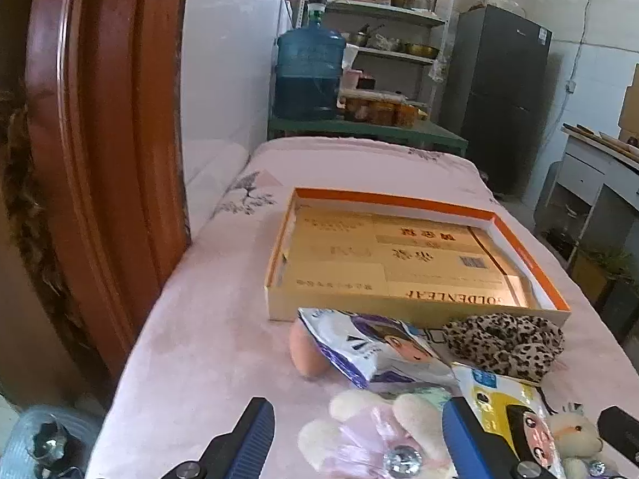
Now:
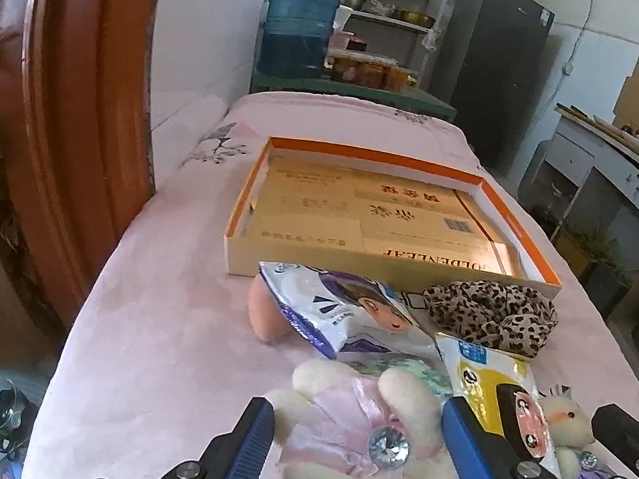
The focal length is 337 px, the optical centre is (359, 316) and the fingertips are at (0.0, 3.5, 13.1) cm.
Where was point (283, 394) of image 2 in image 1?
[320, 423]
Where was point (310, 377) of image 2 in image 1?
[341, 407]
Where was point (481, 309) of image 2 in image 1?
[493, 340]
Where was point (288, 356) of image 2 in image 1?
[327, 390]
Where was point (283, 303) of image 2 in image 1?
[321, 343]
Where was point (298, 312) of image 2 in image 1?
[334, 350]
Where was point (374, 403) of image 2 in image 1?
[389, 426]
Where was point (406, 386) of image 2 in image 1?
[415, 409]
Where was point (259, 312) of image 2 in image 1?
[300, 352]
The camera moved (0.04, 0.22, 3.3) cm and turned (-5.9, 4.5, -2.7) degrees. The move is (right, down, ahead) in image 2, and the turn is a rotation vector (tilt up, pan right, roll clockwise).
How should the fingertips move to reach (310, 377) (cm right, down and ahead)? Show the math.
Same point in image 1: (341, 407)
Lens distortion: small
With the camera's turn undone = (341, 407) rotated by (5.9, -4.5, 2.7) degrees = (312, 370)
Parallax in y = 370 - 377 = -7 px, too small to triangulate
Estimated depth ≈ 13.0 cm
Right of the camera = (x - centre x) × depth / focal length = (310 - 359) × 13.0 / 337 = -1.9 cm
Down from the camera = (y - centre y) × depth / focal length = (377 - 316) × 13.0 / 337 = 2.4 cm
From the fingertips = (right, down, depth) - fingertips = (-1.9, 2.4, 13.0) - (0.0, 3.5, 13.1) = (-1.9, -1.1, -0.1) cm
Is that point where the fingertips would close? maybe
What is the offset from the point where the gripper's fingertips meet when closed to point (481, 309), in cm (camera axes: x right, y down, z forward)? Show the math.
Same point in image 1: (493, 340)
Lens distortion: too large to triangulate
Estimated depth ≈ 23.4 cm
Right of the camera ≈ 8.9 cm
Down from the camera ≈ -0.5 cm
From the fingertips = (right, down, depth) - fingertips = (8.9, -0.5, 23.4) - (0.0, 3.5, 13.1) = (8.9, -4.0, 10.3) cm
Is that point where the fingertips would close? no
